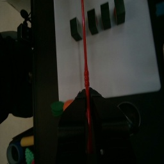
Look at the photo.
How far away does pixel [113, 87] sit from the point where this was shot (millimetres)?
About 248 mm from the camera.
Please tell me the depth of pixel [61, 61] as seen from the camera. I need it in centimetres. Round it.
It's about 31 cm away.
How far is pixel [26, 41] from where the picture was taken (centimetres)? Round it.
34 cm or so.
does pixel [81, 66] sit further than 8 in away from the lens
yes
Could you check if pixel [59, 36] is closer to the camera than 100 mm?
no
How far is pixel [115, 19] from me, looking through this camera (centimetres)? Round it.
Roughly 25 cm from the viewpoint.
